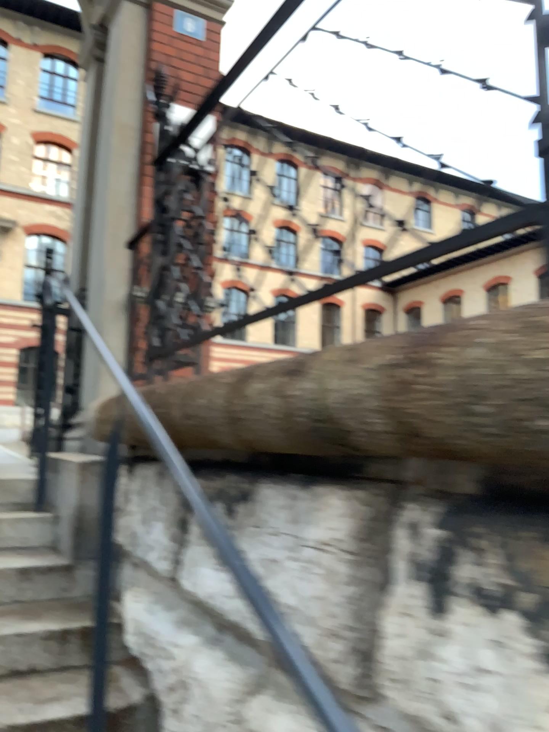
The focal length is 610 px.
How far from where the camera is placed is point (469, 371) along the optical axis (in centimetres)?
71

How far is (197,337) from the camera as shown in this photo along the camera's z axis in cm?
198

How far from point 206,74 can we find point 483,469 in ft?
12.9

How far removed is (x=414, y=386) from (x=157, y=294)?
5.94 feet

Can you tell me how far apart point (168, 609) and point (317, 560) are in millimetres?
875

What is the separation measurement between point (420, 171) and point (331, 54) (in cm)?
47

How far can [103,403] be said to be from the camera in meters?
1.82

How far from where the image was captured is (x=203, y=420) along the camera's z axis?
4.54 feet

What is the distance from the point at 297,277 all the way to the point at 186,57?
10.6 ft

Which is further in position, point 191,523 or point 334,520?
point 191,523

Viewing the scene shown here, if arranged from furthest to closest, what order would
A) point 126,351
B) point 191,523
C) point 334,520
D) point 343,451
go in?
point 126,351, point 191,523, point 334,520, point 343,451

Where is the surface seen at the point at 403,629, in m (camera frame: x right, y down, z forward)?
(0.19, 0.40, 0.90)

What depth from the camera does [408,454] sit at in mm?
867

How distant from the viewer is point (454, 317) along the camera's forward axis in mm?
904

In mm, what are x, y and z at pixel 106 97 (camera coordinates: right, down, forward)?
(-1177, -1831, 4312)

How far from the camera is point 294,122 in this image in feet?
4.89

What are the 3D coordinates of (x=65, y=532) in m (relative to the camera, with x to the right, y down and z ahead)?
(-0.85, 0.71, 2.51)

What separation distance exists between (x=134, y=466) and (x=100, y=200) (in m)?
2.49

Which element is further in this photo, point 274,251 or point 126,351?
point 126,351

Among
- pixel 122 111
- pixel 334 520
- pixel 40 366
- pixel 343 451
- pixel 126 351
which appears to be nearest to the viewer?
pixel 343 451

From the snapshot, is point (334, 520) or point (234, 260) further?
point (234, 260)

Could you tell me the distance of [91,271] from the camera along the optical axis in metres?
4.09

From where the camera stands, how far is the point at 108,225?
3.92 meters
